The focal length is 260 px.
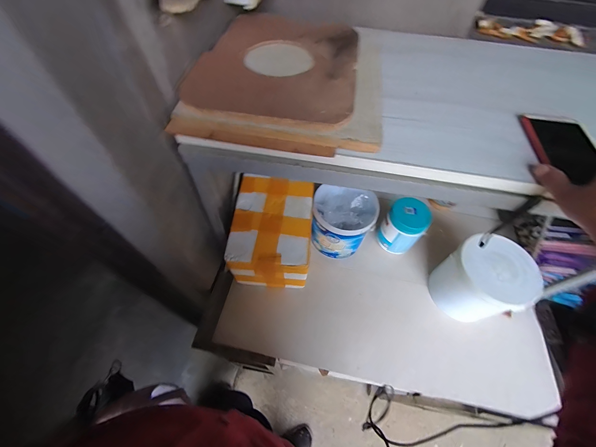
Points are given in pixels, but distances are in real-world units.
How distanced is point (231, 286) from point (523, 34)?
854mm

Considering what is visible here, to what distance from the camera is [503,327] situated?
2.044 ft

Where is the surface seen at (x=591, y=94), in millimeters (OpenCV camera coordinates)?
(478, -211, 425)

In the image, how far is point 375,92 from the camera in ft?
1.29

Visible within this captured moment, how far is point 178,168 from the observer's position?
15.67 inches

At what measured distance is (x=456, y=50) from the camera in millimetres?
514

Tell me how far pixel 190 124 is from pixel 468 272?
0.58m

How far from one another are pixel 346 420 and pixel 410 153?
3.601ft

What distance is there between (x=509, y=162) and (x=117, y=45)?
0.47m

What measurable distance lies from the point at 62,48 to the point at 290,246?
425mm

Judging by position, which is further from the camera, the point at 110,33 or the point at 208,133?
the point at 208,133

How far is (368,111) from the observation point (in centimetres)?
36.4

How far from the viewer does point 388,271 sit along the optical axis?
0.68m

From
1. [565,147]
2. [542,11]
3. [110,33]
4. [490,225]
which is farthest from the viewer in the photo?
[490,225]

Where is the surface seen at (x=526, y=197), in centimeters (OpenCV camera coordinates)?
(29.9, -3.4, 34.2)

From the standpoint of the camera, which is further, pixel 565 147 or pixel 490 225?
pixel 490 225

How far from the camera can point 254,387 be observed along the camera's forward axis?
3.412 ft

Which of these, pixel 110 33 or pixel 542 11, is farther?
pixel 542 11

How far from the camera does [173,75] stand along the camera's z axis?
0.35 m

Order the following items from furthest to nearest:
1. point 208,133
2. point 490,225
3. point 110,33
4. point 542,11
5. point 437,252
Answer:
point 437,252, point 490,225, point 542,11, point 208,133, point 110,33

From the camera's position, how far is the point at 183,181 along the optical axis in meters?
0.42

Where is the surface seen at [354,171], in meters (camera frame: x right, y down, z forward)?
(0.079, -0.073, 0.363)

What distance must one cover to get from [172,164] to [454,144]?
0.41m
